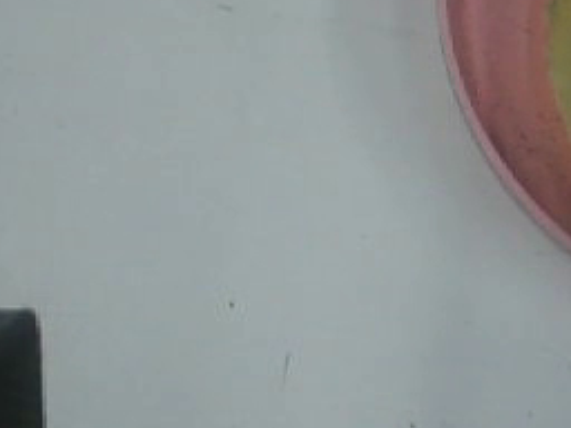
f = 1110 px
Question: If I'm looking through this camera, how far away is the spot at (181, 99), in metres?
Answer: 0.361

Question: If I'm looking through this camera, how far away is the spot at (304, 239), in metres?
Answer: 0.354

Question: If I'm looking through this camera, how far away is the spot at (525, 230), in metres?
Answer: 0.354

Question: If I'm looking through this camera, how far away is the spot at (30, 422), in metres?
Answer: 0.118

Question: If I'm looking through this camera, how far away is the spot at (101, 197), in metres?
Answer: 0.357

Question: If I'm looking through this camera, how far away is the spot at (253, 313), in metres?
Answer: 0.351

